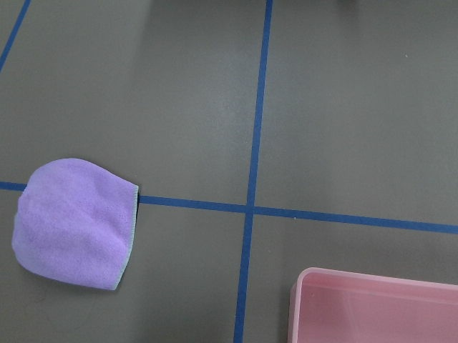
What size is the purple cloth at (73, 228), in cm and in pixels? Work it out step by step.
Physical span ≈ 14.7 cm
Edges: (63, 281), (87, 162)
Apparent span = √((87 − 63)² + (281 − 162)²) = 121 px
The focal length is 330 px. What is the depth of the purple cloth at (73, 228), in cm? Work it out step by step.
Distance from the camera = focal length × physical span / apparent span = 330 × 14.7 / 121 = 40.1 cm
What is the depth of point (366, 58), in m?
0.491
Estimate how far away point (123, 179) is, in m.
0.437
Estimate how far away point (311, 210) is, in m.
0.416
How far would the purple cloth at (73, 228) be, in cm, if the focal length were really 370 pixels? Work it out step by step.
Distance from the camera = focal length × physical span / apparent span = 370 × 14.7 / 121 = 45.0 cm
